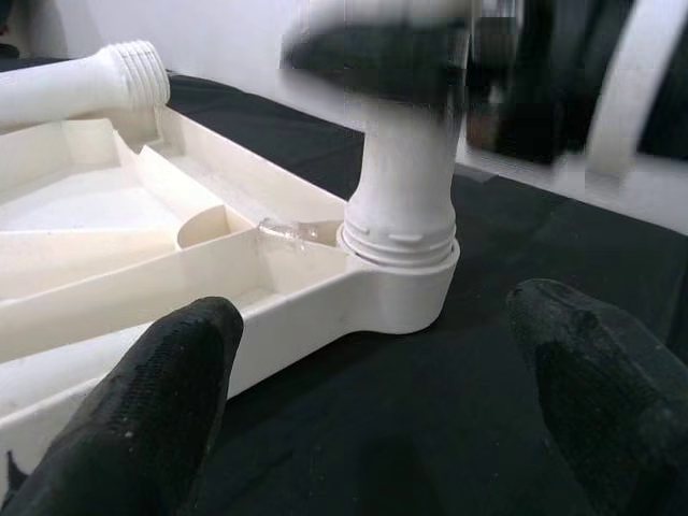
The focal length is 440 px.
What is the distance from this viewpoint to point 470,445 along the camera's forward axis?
174mm

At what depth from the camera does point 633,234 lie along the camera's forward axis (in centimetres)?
34.7

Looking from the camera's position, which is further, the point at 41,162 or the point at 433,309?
the point at 41,162

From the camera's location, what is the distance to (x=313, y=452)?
0.551 ft

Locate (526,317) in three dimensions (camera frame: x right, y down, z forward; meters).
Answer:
(0.035, 0.011, 0.087)

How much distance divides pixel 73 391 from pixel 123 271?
71 mm

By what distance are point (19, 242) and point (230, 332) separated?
17.2 centimetres

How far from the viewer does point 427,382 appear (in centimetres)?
20.1

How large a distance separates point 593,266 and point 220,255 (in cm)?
25.1

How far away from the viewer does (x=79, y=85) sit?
0.34 metres

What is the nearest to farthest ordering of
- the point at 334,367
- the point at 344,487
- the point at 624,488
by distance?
the point at 624,488
the point at 344,487
the point at 334,367

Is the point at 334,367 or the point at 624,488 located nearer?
the point at 624,488

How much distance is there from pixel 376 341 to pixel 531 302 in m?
0.14

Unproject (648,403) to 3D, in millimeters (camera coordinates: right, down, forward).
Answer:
(41, 20, 61)

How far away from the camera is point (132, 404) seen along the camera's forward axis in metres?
0.06

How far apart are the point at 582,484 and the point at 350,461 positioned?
0.360 feet

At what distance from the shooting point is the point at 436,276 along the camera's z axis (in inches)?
8.27

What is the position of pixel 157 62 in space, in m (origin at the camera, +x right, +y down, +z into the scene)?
(-0.166, -0.171, 0.377)

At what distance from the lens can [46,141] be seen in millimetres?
328

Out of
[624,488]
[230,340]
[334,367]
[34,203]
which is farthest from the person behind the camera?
[34,203]

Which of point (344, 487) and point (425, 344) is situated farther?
point (425, 344)

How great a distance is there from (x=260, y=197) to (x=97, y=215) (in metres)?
0.11

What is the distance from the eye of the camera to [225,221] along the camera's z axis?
23.7cm
